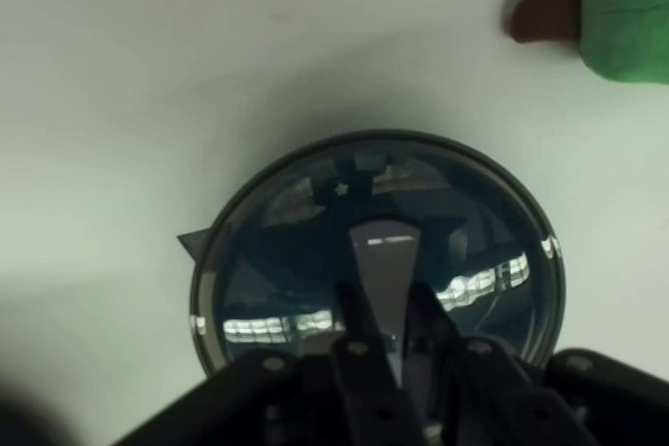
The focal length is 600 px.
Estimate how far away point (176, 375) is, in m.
0.25
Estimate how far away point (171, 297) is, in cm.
23.5
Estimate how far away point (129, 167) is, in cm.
21.0
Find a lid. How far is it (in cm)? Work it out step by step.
Pixel: (381, 188)
Endpoints: (201, 253), (557, 244)
Apparent span = sqrt((557 - 201)^2 + (253 - 244)^2) = 356 px
Physical span: about 10.6 cm
Distance = focal length * physical span / apparent span = 600 * 10.6 / 356 = 17.9 cm
